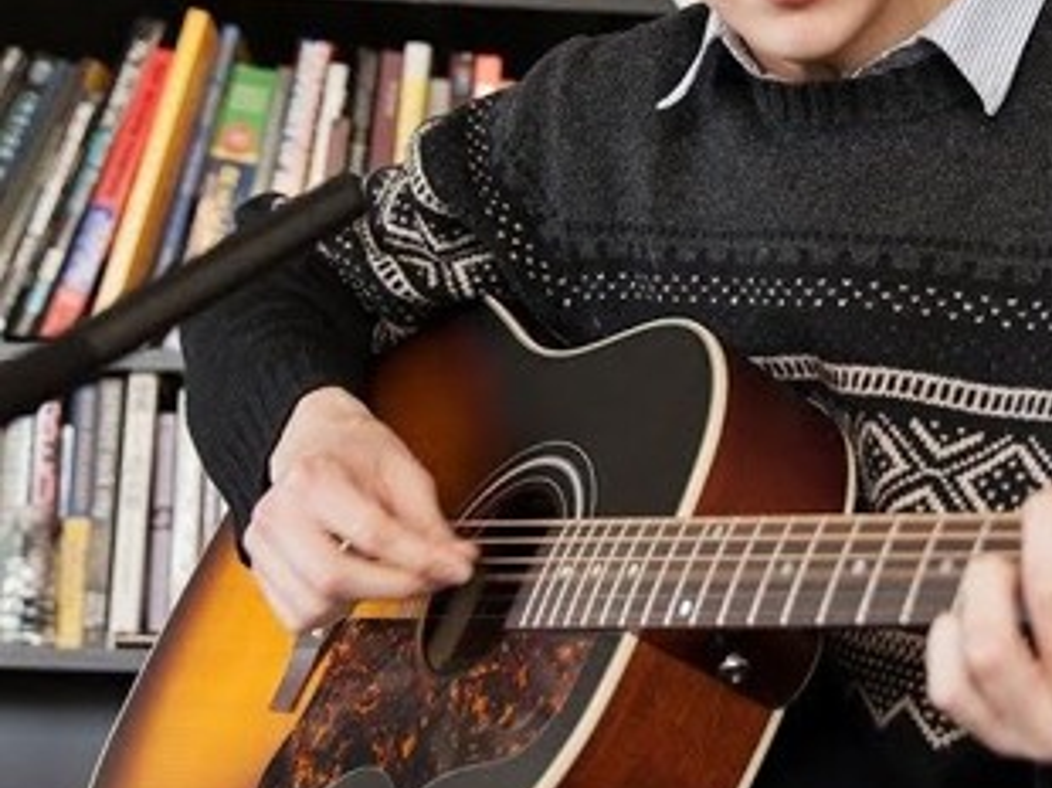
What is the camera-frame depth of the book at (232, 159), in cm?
210.7
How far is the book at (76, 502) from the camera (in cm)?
201.8
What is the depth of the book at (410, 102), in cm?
213.5
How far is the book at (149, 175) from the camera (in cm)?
207.6
